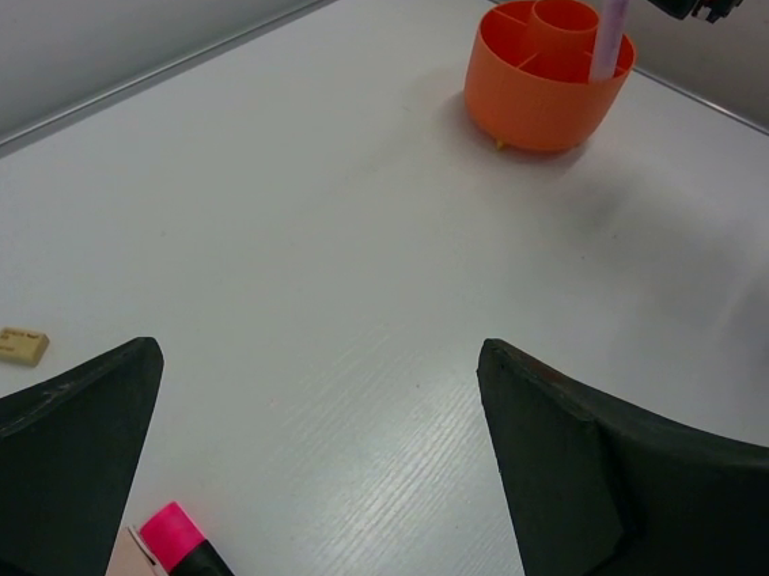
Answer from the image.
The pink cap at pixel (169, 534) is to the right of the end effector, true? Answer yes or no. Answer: no
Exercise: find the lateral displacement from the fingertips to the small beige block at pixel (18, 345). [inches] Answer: left 8.8 in
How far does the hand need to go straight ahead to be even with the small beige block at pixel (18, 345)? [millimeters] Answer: 127 mm
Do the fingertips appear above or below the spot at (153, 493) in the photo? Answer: above
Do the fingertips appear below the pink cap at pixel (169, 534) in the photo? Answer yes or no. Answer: no
